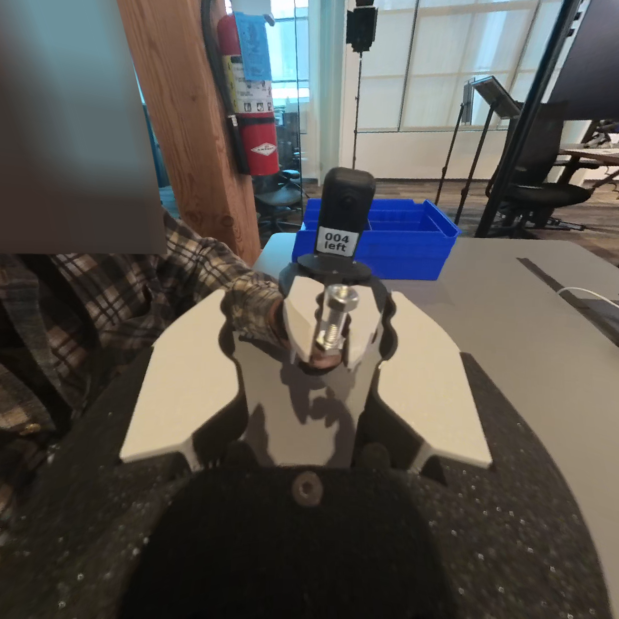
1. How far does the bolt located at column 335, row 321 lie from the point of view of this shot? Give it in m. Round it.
roughly 0.15 m
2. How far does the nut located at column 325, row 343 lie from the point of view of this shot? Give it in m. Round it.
roughly 0.16 m
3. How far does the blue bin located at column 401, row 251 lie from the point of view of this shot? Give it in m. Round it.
roughly 0.47 m
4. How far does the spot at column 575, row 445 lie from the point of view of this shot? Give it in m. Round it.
roughly 0.26 m
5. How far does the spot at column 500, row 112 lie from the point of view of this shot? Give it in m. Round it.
roughly 1.60 m
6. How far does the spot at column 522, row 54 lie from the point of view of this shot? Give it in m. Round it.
roughly 3.65 m
